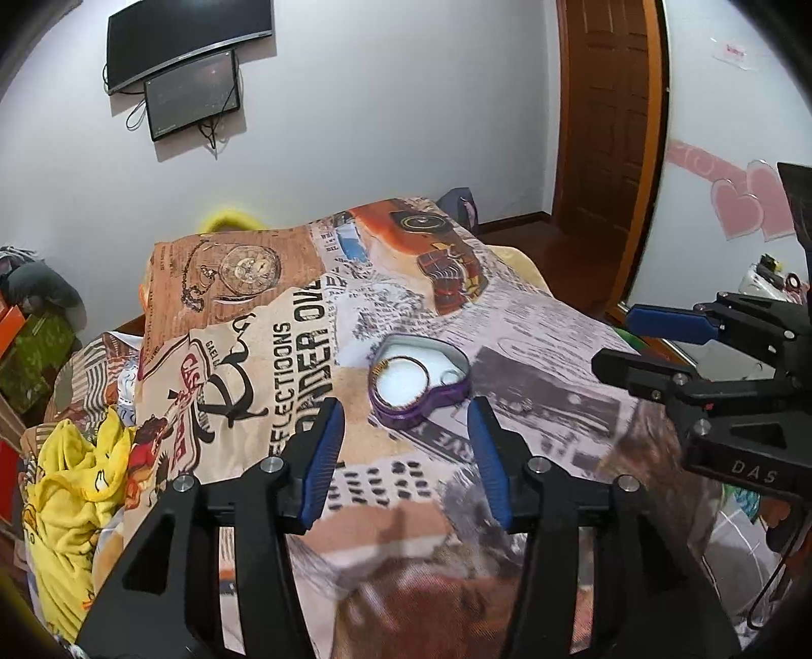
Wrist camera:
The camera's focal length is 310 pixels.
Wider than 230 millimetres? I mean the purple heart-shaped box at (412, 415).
no

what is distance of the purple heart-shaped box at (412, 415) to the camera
269 millimetres

